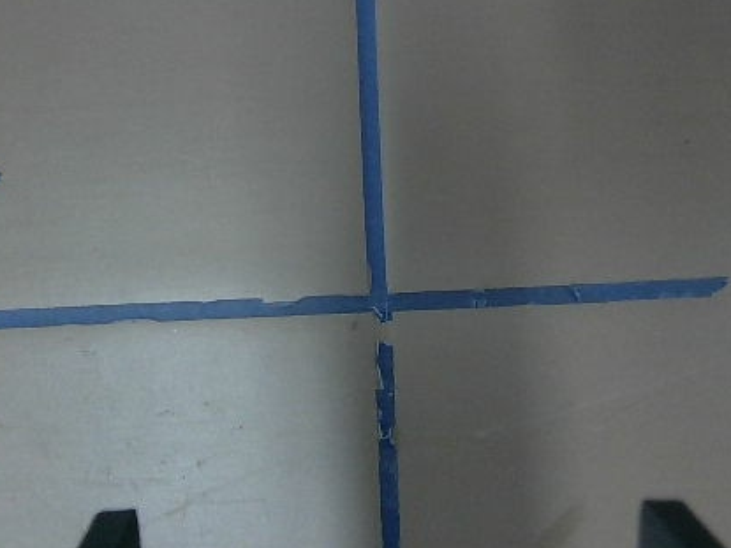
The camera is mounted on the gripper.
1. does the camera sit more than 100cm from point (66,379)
No.
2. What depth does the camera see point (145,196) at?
42.8cm.
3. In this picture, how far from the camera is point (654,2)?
42.8cm.
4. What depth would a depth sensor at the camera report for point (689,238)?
44.2cm.
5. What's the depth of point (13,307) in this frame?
43.1cm.
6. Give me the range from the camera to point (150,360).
43.7cm.
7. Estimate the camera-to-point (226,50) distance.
42.1cm.
